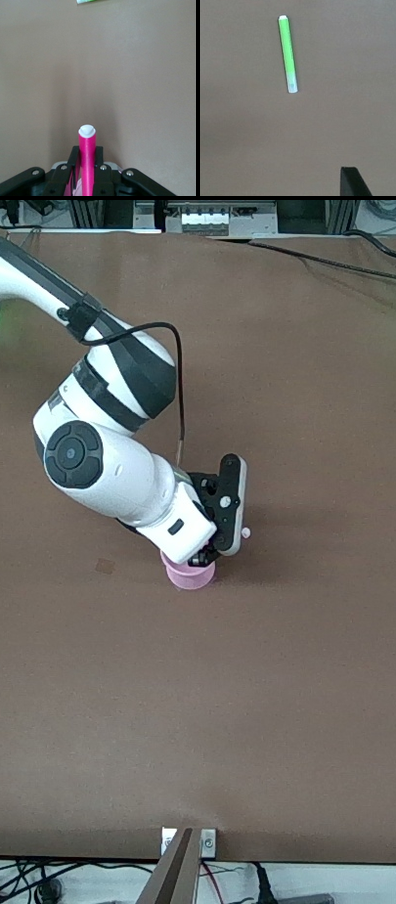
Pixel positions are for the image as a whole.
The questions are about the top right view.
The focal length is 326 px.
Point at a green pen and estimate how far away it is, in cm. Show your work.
Position in the image: (286, 54)
Endpoints: (282, 15), (293, 93)
Size in the image = √((293 − 282)² + (93 − 15)²) = 79 px
Physical size ≈ 13.5 cm
Depth = focal length × physical size ÷ size in the image = 326 × 13.5 ÷ 79 = 55.7 cm
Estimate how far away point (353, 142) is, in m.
0.57
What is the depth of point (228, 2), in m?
0.56
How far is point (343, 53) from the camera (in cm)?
55.3
